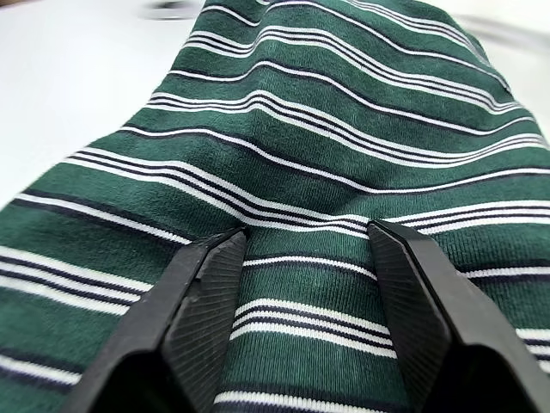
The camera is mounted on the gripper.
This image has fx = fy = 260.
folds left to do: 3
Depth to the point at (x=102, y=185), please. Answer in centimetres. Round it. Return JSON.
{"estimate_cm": 9}
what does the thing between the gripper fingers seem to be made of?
ribbed knit fabric
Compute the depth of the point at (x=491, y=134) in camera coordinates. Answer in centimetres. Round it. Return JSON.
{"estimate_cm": 12}
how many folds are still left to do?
3 folds
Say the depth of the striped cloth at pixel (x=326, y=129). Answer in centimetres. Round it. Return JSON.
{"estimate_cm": 11}
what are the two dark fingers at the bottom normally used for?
they're used to grip and pick things up.
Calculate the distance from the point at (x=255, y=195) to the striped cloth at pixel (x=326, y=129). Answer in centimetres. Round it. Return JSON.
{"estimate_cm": 4}
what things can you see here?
a striped green cloth, two dark gripper fingers, a white surface
